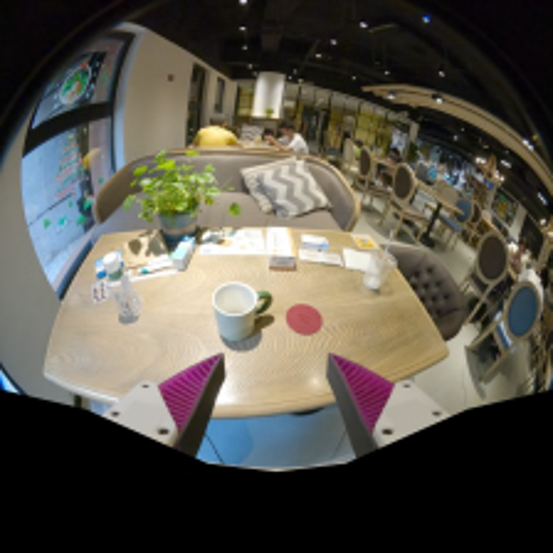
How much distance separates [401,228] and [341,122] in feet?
13.852

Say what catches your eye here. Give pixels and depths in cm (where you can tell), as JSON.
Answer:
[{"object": "red coaster", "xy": [304, 319], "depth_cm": 50.3}, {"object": "patterned cushion", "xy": [287, 186], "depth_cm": 132.6}, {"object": "clear glass", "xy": [376, 265]}, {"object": "white mug", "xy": [235, 309]}, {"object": "clear plastic water bottle", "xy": [124, 290]}, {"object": "potted green plant", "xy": [174, 191], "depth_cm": 53.1}]

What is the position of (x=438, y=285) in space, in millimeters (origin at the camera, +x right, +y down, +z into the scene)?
(806, 47, 853)

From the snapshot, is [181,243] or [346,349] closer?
[346,349]

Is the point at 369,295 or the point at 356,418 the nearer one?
the point at 356,418

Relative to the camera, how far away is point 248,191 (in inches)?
59.75

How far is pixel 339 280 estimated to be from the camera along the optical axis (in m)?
0.631

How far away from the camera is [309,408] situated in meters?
0.353

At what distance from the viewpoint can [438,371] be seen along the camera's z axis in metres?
1.140

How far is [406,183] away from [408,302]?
2.129 m

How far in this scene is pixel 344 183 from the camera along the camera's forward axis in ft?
4.419

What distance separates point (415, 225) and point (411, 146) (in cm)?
372.2

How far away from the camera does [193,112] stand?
116.21 inches

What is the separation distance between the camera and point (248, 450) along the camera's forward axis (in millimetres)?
749

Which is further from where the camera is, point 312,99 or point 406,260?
point 312,99

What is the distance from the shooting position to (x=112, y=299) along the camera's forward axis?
45.0cm

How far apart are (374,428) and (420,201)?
18.764 ft

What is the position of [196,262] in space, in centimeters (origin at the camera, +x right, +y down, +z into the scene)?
(-23.5, -3.8, 60.1)
